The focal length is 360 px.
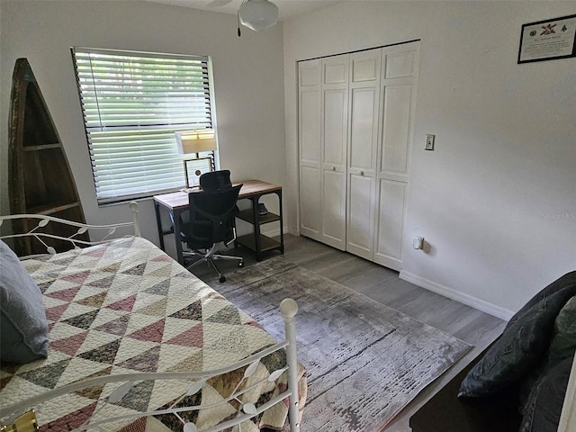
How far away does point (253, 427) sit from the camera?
1255mm

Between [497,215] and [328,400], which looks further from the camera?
[497,215]

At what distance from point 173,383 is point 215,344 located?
0.75 feet

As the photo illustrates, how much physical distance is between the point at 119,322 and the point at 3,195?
6.34ft

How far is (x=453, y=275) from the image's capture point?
288 centimetres

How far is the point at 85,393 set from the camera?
1163 millimetres

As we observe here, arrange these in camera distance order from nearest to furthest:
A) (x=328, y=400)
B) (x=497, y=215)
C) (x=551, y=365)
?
(x=551, y=365) < (x=328, y=400) < (x=497, y=215)

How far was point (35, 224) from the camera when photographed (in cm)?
264

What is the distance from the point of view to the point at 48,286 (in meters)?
1.86

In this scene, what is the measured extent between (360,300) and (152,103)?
2586 mm

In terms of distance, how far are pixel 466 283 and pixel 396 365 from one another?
1.07 metres

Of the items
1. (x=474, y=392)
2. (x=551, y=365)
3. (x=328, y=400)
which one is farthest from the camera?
(x=328, y=400)

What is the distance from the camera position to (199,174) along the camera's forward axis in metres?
3.65

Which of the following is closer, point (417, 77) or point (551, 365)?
point (551, 365)

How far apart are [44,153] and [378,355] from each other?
2873 millimetres

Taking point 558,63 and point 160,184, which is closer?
point 558,63

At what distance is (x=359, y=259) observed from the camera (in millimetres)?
3697

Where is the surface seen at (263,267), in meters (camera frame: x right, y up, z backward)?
(-0.25, -0.52, -3.56)

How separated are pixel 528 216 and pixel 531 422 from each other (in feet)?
5.85

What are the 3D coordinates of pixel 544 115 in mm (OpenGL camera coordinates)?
(1595, 623, -2205)

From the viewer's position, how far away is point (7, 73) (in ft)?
8.51

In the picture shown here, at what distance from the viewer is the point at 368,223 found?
354 centimetres

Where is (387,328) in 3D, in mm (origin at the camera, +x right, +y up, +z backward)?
(708, -798, -2529)
